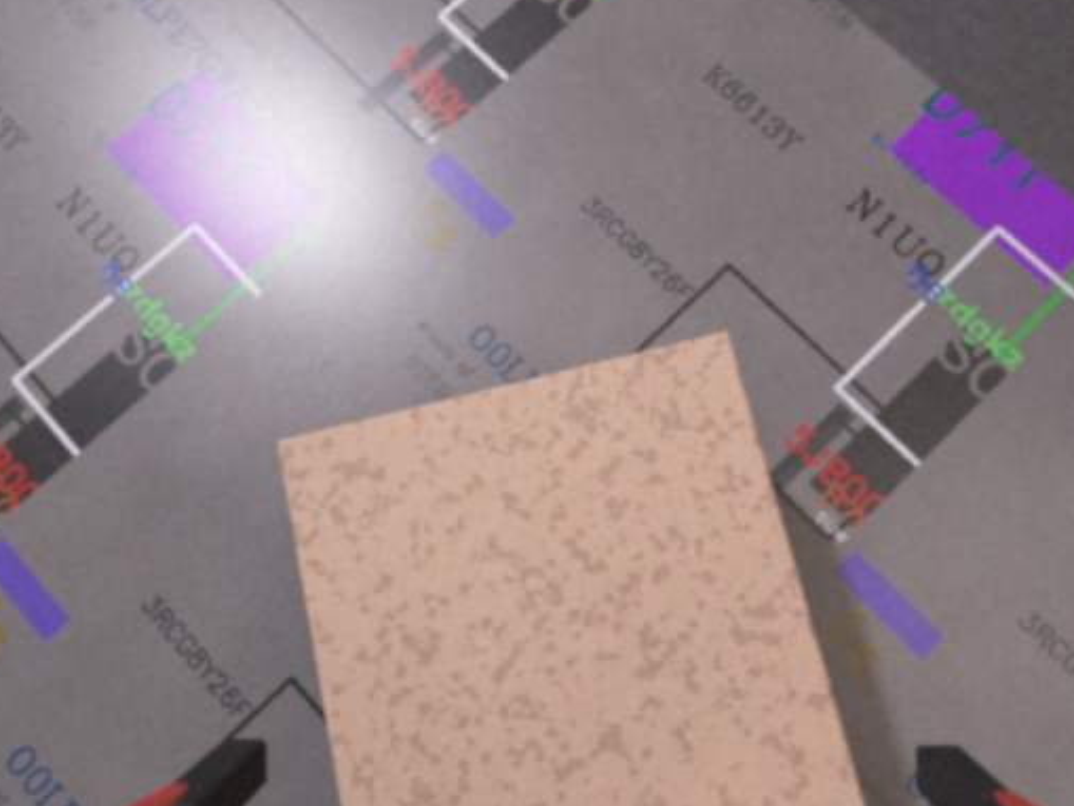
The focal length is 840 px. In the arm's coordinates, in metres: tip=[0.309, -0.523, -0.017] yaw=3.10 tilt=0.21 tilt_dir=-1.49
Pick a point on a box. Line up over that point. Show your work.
Box: at (579, 672)
Spot straight below the gripper: (598, 718)
Error right in the picture: about -0.004 m
Error up in the picture: about 0.010 m
Picture right, in the arm's axes = (cos(yaw), sin(yaw)) = (cos(3.10), sin(3.10)) = (-0.999, 0.042)
Picture up, in the arm's axes = (-sin(yaw), cos(yaw)) = (-0.042, -0.999)
Move = error right * picture right + error up * picture up = -0.004 * (-0.999, 0.042) + 0.010 * (-0.042, -0.999) = (0.004, -0.010) m
New position = tip + move = (0.309, -0.523) + (0.004, -0.010) = (0.313, -0.533) m
Distance to move = sqrt(0.004^2 + (-0.010)^2) = 0.011 m
Lined up already (within 0.02 m)? 0.011 < 0.02, so yes
